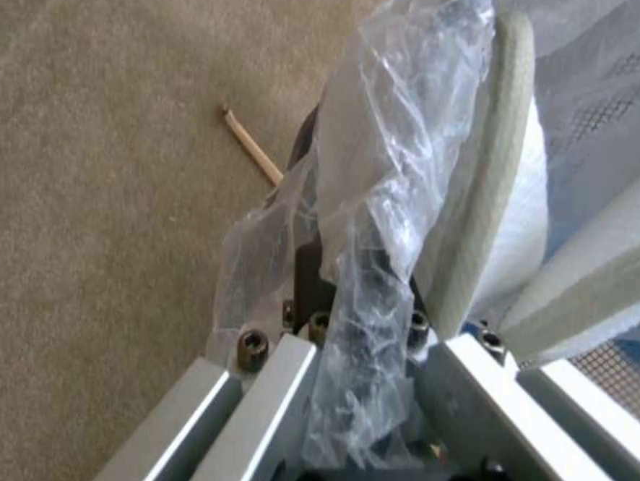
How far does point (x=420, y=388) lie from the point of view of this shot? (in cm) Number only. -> 10.2
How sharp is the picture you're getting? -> It is somewhat soft and slightly blurry, though the main shapes are still clear.
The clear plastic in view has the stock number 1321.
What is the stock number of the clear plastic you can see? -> 1321
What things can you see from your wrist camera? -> Clear plastic, a thin stick, pale curved pieces, mesh, metal bars, bolts and carpet
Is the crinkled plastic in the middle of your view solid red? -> No, it's clear.
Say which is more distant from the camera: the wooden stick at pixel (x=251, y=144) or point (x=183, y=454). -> wooden stick at pixel (x=251, y=144)
